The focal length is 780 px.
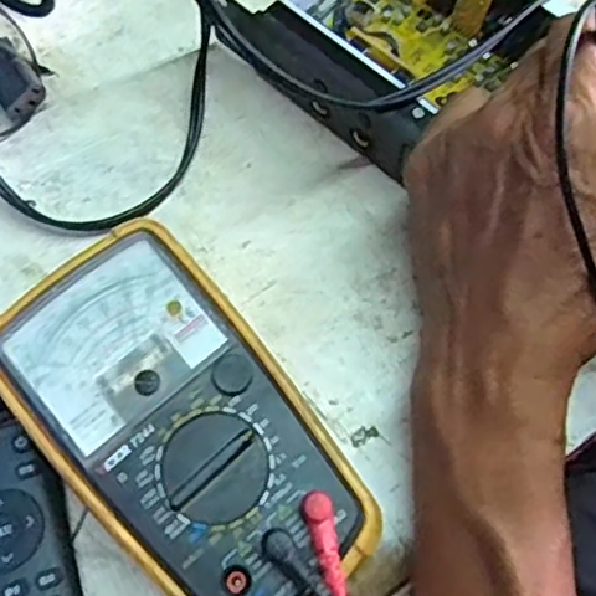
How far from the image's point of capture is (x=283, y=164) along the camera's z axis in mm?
386

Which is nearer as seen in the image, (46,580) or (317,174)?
(46,580)

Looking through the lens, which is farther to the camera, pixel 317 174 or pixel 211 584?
pixel 317 174

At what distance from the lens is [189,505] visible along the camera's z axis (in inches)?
11.70

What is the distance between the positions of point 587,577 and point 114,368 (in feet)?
1.084

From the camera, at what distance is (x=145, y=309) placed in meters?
0.319

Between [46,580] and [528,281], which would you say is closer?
[528,281]

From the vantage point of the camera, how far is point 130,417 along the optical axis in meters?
0.305

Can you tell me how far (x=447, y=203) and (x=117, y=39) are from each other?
216mm

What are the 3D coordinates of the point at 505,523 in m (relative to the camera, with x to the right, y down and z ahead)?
(0.070, 0.075, 0.276)

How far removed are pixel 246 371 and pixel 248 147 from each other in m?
0.131

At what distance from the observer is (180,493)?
29.8cm

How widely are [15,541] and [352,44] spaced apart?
0.257 metres

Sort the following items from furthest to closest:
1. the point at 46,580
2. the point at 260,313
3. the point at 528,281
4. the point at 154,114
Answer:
the point at 154,114
the point at 260,313
the point at 46,580
the point at 528,281

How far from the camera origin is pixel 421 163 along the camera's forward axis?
316 millimetres

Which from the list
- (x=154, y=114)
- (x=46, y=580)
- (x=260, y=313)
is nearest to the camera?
(x=46, y=580)

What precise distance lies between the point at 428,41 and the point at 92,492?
0.887 feet

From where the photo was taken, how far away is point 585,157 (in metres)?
0.270

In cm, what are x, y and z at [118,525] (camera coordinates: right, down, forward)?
(-6.6, 8.2, 29.7)

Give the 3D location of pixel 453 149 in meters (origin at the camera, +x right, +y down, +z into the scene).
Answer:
(0.060, -0.058, 0.298)

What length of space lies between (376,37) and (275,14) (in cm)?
5.0

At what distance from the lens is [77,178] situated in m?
0.383

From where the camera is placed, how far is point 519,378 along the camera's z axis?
28.0cm
